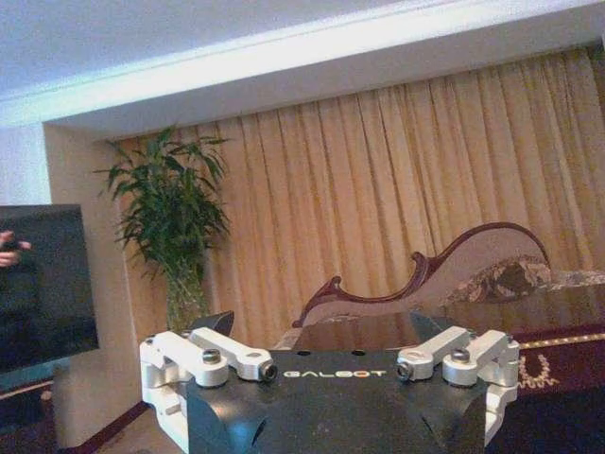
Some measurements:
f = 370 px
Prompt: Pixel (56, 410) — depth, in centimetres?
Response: It's about 239.4 cm away.

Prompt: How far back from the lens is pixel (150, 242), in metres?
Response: 2.423 m from the camera.

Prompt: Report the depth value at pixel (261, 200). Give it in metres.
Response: The depth is 3.165 m.

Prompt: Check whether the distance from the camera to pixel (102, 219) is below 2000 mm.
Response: No.

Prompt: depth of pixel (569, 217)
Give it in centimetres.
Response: It's roughly 288.3 cm from the lens.

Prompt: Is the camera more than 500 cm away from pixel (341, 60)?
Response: No.

